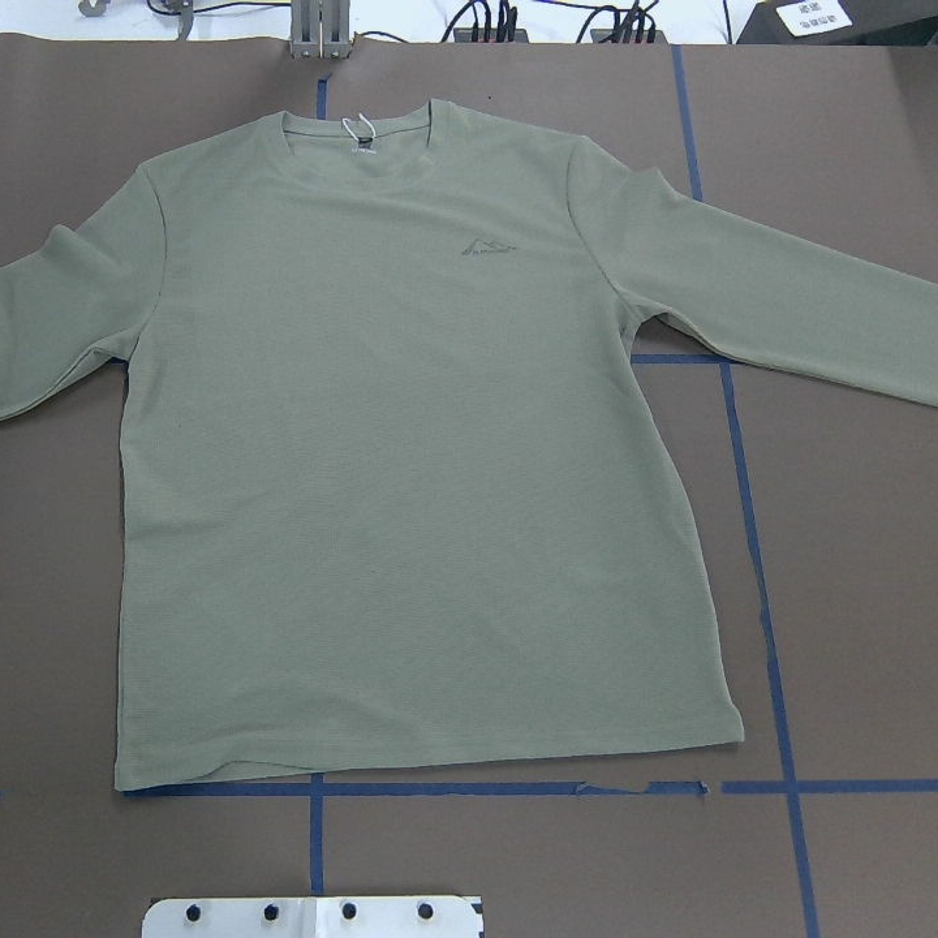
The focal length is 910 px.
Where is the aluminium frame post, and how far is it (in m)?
(318, 29), 0.987 m
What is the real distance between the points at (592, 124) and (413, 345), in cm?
35.2
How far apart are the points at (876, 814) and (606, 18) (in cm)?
97.0
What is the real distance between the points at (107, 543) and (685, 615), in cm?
52.3
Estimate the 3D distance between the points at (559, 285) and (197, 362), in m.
0.374
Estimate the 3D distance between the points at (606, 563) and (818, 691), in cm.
20.8
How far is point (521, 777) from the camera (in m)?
0.763
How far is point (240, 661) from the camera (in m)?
0.791
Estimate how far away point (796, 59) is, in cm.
103.8
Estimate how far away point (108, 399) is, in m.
0.885
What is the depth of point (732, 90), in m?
1.026
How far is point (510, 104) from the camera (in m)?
1.019
